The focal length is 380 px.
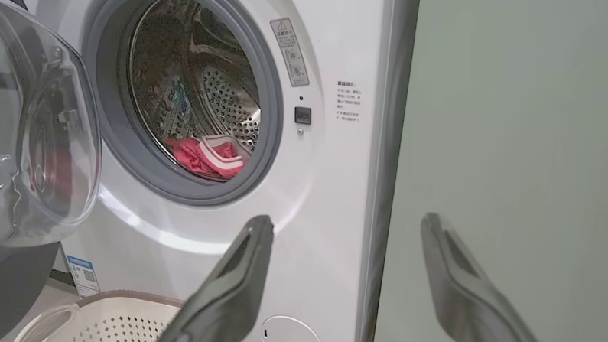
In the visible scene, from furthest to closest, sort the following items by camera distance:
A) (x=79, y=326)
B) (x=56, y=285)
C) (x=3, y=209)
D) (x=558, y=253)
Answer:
(x=56, y=285) → (x=79, y=326) → (x=558, y=253) → (x=3, y=209)

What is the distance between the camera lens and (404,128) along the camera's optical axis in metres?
0.477

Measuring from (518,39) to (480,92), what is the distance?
6.8cm

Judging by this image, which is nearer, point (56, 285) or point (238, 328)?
point (238, 328)

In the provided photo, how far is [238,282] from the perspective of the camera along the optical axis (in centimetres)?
8.6

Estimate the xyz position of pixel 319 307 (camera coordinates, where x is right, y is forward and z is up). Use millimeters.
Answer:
(26, 615, -229)

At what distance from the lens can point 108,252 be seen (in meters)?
0.765

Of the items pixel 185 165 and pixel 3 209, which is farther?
pixel 185 165

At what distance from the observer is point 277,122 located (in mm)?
550

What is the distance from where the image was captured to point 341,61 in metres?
0.466

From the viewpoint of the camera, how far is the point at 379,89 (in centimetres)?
46.3

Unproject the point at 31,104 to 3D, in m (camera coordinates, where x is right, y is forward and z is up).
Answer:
(-0.286, 0.426, 0.070)

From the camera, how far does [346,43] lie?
457 millimetres

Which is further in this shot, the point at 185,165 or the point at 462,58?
the point at 185,165

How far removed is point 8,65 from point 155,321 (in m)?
0.482

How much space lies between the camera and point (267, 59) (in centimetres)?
52.2

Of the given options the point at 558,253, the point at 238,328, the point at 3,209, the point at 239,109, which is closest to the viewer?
the point at 238,328

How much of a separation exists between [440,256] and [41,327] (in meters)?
0.726

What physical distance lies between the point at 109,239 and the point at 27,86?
1.316 feet

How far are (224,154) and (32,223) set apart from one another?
331 millimetres

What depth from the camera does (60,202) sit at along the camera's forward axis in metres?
0.445

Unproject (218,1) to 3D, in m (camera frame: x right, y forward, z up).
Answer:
(-0.111, 0.522, 0.223)

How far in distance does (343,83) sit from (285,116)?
10.7 centimetres
